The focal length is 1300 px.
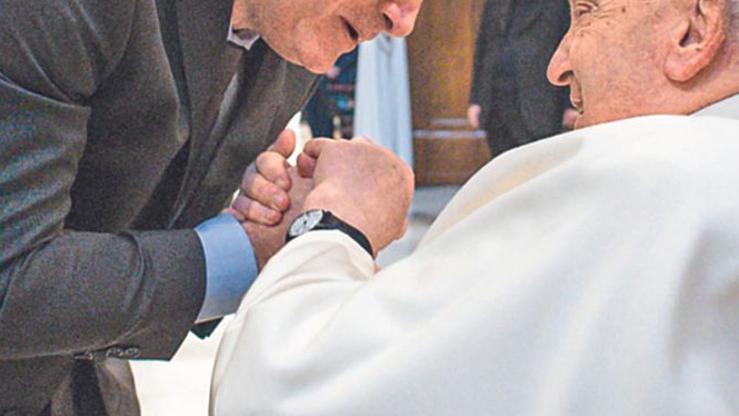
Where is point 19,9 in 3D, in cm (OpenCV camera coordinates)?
(-37, -21, 137)

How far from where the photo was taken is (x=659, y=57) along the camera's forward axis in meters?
1.52

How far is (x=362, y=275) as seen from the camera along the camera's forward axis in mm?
1484

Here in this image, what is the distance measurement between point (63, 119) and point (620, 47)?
2.16ft

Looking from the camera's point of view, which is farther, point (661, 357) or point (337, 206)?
point (337, 206)

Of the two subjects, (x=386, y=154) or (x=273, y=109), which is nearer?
(x=386, y=154)

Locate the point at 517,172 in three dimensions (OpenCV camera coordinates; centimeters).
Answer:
(16, -4, 142)

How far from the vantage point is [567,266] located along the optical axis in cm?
125

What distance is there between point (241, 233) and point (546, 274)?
468mm

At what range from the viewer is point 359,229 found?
157 centimetres

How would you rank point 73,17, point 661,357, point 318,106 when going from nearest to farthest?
point 661,357 → point 73,17 → point 318,106

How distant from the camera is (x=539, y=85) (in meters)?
7.26

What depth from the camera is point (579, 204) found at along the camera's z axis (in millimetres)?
1284

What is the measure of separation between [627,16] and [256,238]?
523mm

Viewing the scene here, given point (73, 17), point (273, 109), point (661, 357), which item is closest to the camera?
point (661, 357)

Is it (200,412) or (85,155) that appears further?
(200,412)

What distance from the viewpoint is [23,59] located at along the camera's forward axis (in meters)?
1.36

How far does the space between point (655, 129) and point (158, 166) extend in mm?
629

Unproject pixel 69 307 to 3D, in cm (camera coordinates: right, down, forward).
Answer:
(-32, 11, 140)

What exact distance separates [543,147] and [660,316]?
27cm

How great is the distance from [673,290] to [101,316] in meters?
0.62

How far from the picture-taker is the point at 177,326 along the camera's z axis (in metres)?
1.52

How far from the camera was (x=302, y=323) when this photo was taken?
135cm
